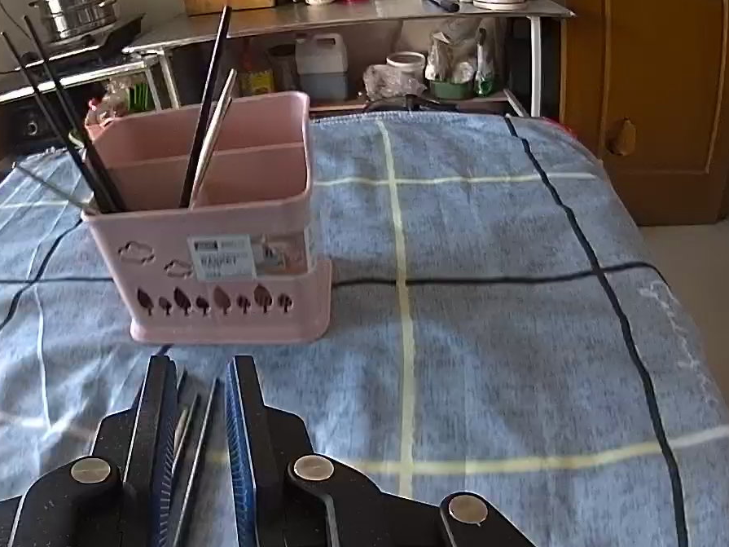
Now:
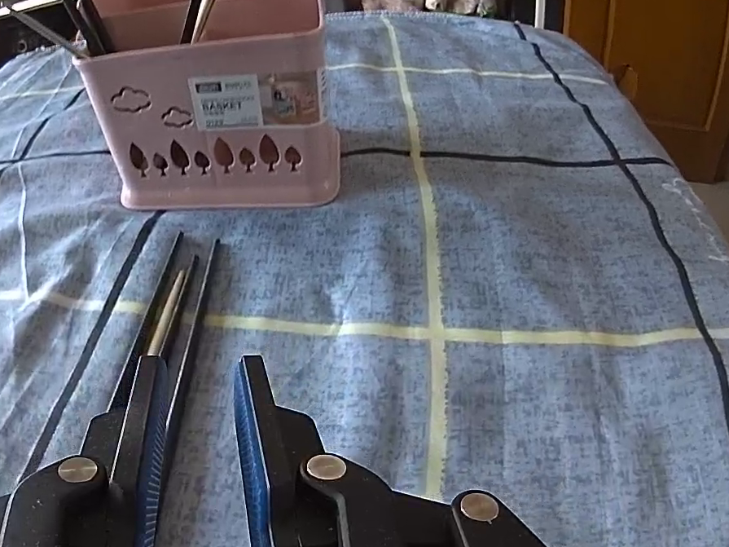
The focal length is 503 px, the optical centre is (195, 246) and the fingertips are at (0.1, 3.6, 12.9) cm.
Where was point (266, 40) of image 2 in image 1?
[257, 206]
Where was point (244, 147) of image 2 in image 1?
[240, 294]
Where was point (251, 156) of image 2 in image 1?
[247, 302]
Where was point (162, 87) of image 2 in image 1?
[164, 244]
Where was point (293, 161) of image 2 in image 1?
[285, 305]
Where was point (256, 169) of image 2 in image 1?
[251, 312]
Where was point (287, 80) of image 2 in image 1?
[277, 240]
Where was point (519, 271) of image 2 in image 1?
[487, 403]
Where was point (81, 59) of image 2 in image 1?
[89, 217]
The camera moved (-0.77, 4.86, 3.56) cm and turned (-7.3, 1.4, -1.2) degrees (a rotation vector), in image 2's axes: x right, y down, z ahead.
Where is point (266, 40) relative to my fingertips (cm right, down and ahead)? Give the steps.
Match in image 1: (257, 206)
Lens distortion: too large to triangulate
Depth ≈ 24.0 cm
Right of the camera ≈ 3.6 cm
Down from the camera ≈ -10.5 cm
Offset = (right, down, depth) - fingertips = (3.6, -10.5, 24.0) - (0.1, 3.6, 12.9) = (3.5, -14.1, 11.1) cm
Between the fingers? no
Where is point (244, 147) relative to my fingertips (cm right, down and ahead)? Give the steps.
Match in image 1: (240, 294)
Lens distortion: small
Corrected for the turn = (240, 294) rotated by (7.3, -1.4, 1.2) degrees = (227, 231)
Parallax in y = 231 - 147 = 84 px
Pixels from centre = 231 - 246 = -15 px
Depth = (focal length * move down - pixels from centre * move ahead) / parallax = (503 * 4.86 - (-15) * 3.56) / 84 = (2444.58 - (-53.4)) / 84 = 2497.98 / 84 = 29.7 cm
Right of the camera ≈ 2.9 cm
Down from the camera ≈ -6.0 cm
Offset = (right, down, depth) - fingertips = (2.9, -6.0, 29.7) - (0.1, 3.6, 12.9) = (2.8, -9.6, 16.8) cm
Between the fingers? no
